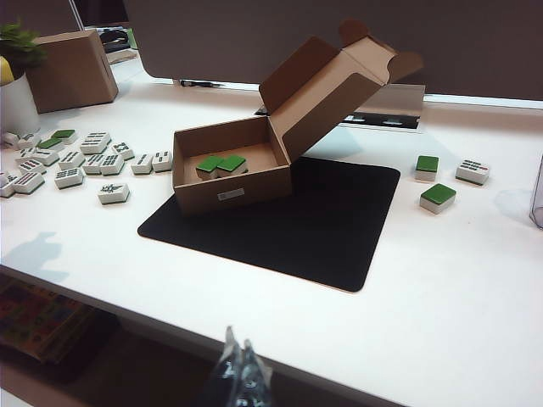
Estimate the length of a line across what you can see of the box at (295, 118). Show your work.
Physical span ≈ 42.0 cm
Opposite edges: (177, 201), (394, 50)
Span in pixels = √((394 − 177)² + (201 − 50)²) = 264 px
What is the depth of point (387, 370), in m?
0.400
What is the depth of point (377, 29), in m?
0.820
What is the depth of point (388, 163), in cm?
70.3
